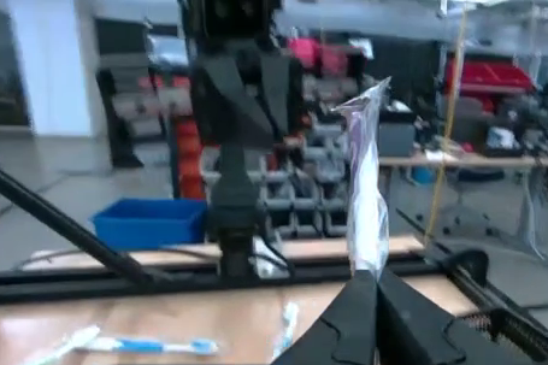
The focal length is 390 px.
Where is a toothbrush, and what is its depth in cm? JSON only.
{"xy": [201, 347], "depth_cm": 46.5}
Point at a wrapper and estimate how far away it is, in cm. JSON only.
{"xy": [367, 229], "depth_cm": 11.4}
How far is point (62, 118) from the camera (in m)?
4.79
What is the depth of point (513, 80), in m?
4.27
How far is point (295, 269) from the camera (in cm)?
65.6
